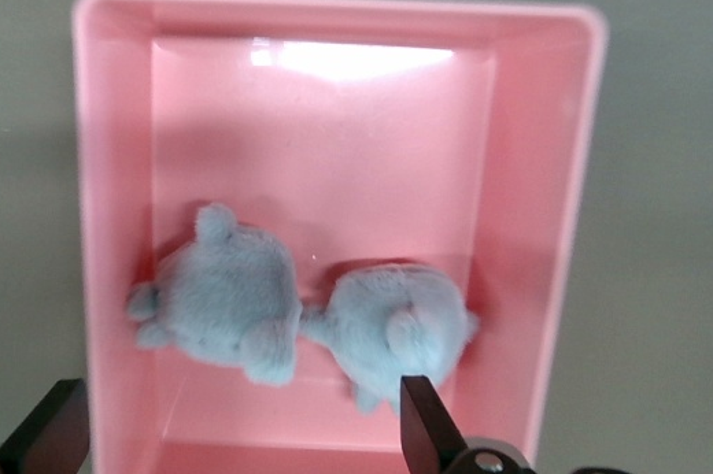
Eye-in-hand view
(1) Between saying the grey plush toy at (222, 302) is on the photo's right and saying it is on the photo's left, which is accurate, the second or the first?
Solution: The second
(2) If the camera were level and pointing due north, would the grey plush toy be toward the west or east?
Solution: West
